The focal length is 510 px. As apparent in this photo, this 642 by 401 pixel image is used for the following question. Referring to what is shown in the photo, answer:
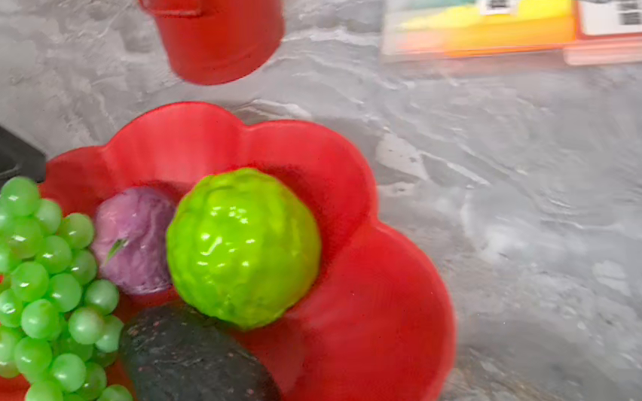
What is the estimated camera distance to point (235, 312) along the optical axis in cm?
23.7

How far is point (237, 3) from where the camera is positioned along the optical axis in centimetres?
33.3

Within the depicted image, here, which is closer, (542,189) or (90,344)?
(90,344)

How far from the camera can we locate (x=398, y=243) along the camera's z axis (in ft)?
0.80

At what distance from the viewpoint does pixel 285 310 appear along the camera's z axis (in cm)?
25.4

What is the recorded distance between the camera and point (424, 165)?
32.8 cm

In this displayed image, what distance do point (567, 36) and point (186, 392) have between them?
0.28 metres

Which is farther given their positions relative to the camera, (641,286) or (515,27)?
(515,27)

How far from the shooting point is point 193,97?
37.3cm

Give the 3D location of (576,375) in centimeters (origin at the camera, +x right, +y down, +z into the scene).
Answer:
(10.4, 7.3, 26.7)

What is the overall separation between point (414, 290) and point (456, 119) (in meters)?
0.14

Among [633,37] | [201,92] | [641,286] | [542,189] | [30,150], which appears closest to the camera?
[30,150]

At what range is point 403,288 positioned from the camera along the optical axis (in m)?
0.24

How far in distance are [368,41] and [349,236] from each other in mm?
168

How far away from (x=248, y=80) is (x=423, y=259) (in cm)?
19.6

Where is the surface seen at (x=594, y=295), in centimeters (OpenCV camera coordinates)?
(11.6, 4.3, 28.6)

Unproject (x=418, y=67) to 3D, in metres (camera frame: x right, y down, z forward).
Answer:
(0.054, -0.077, 0.367)

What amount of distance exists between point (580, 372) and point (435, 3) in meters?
0.22

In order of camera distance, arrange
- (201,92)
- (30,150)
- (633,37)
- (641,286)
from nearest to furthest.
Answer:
(30,150) < (641,286) < (633,37) < (201,92)

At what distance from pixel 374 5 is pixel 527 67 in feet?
0.35

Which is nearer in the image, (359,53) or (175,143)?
(175,143)

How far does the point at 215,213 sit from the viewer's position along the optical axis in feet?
0.76

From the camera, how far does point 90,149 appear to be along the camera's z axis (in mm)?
287
